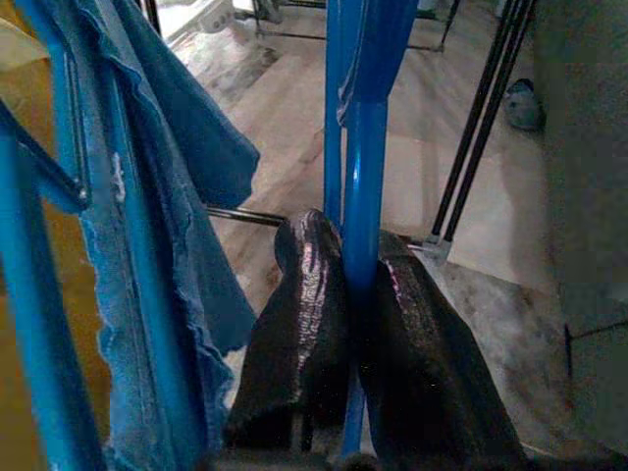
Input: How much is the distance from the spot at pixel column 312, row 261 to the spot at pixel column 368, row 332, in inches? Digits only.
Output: 0.6
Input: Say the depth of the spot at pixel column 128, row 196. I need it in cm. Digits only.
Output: 16.6
